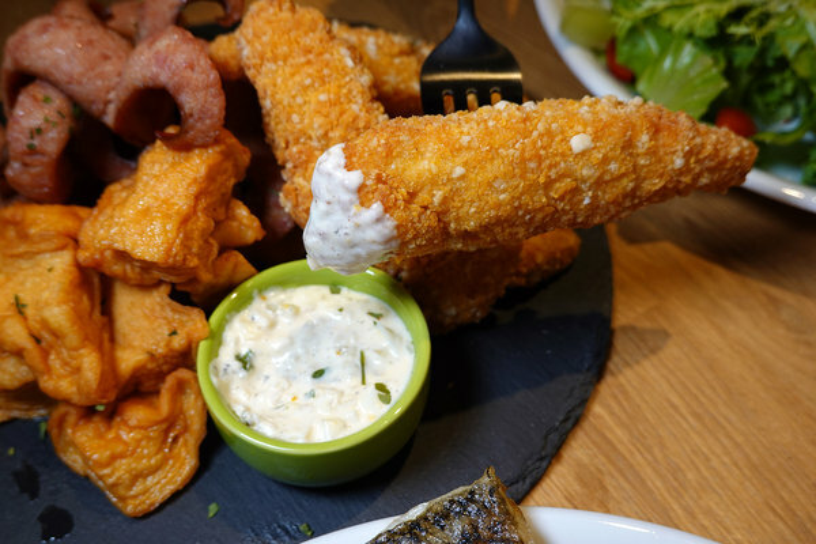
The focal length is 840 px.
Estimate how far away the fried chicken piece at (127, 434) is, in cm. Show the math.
Opposite edges: (55, 452), (206, 407)
Physical size ≈ 5.1 cm
Apparent size = sqrt((206 - 55)^2 + (452 - 407)^2) = 158 px
Depth = focal length * physical size / apparent size = 840 * 5.1 / 158 = 27.1 cm
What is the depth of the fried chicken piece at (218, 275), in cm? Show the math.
Opposite edges: (189, 298), (246, 258)
Physical size ≈ 2.5 cm
Apparent size = sqrt((246 - 189)^2 + (298 - 258)^2) = 70 px
Depth = focal length * physical size / apparent size = 840 * 2.5 / 70 = 30.0 cm
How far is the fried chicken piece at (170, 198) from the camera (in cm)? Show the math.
Opposite edges: (78, 235), (264, 233)
Physical size ≈ 6.3 cm
Apparent size = sqrt((264 - 78)^2 + (235 - 233)^2) = 186 px
Depth = focal length * physical size / apparent size = 840 * 6.3 / 186 = 28.5 cm
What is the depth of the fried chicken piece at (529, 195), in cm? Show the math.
Opposite edges: (304, 232), (756, 146)
Physical size ≈ 12.7 cm
Apparent size = sqrt((756 - 304)^2 + (232 - 146)^2) = 460 px
Depth = focal length * physical size / apparent size = 840 * 12.7 / 460 = 23.2 cm
